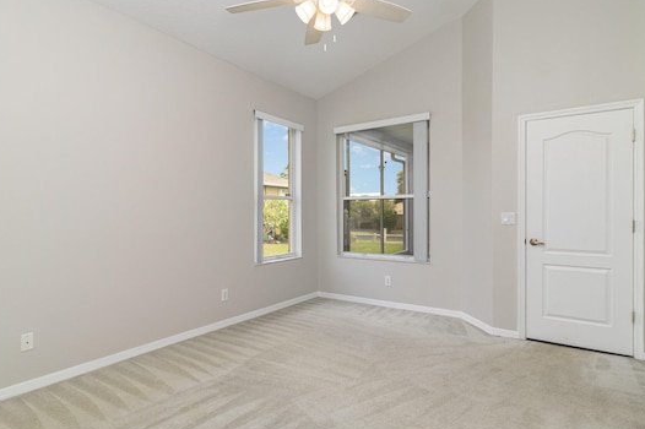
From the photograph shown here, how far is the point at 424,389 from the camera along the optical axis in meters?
2.66

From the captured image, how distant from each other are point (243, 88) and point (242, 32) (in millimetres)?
722

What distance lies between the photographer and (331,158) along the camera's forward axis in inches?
213

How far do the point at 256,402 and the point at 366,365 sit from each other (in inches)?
38.8

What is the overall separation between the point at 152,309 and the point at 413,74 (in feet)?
13.1

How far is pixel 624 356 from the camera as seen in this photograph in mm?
3297

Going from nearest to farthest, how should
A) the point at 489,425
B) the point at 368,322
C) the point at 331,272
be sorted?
the point at 489,425
the point at 368,322
the point at 331,272

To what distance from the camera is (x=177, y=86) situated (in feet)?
11.9

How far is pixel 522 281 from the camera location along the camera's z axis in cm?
371

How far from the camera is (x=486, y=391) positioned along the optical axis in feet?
8.62

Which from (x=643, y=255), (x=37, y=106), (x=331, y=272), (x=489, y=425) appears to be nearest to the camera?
(x=489, y=425)

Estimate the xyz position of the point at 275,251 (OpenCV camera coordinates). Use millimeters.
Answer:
(-632, 497, 5018)

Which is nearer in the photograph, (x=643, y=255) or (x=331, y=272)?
(x=643, y=255)

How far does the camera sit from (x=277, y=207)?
5.04 metres

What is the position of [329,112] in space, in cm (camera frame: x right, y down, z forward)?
(9, -147, 545)

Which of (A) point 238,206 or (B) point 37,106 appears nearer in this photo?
(B) point 37,106

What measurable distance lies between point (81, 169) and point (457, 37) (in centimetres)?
413

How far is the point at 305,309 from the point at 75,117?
10.6 ft

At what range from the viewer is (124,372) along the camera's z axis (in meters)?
2.92

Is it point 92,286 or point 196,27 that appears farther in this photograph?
point 196,27

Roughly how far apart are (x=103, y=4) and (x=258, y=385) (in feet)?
10.5

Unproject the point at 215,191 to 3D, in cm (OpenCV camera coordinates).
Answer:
(-115, -24, 403)

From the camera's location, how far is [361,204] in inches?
209
